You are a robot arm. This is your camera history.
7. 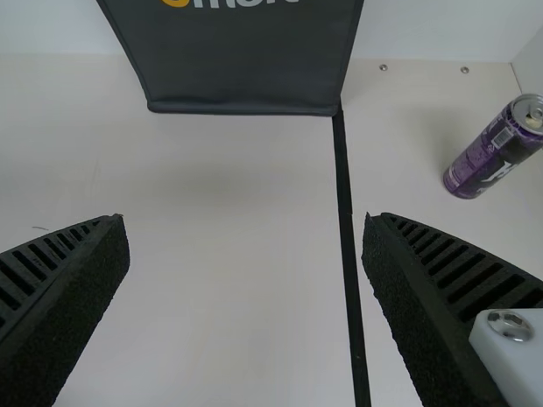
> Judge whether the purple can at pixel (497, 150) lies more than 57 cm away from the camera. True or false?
False.
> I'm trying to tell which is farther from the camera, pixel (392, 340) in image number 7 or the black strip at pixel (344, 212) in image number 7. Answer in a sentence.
The black strip at pixel (344, 212) in image number 7 is further away.
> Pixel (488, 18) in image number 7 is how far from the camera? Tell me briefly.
52.9 cm from the camera.
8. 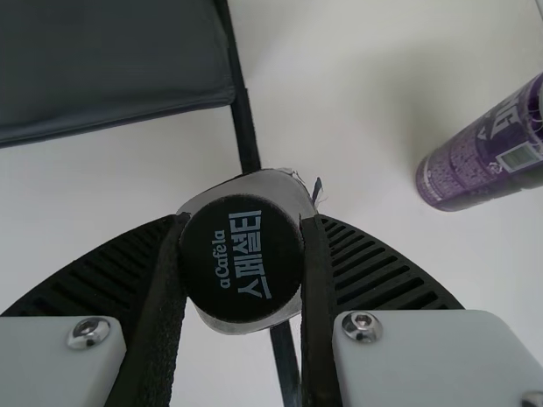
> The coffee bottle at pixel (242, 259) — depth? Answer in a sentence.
I'd estimate 9.8 cm.
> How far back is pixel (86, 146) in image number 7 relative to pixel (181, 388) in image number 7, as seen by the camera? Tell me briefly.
13.1 cm behind.
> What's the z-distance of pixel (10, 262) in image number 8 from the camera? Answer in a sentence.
I'd estimate 30.9 cm.
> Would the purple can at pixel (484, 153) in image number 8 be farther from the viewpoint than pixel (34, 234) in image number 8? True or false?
False.
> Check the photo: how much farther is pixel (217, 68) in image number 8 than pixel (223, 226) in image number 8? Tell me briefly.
About 19.2 cm further away.
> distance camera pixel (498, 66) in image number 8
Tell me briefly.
About 33.6 cm from the camera.
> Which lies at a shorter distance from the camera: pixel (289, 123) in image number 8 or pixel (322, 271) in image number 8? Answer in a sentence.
Pixel (322, 271) in image number 8 is closest.
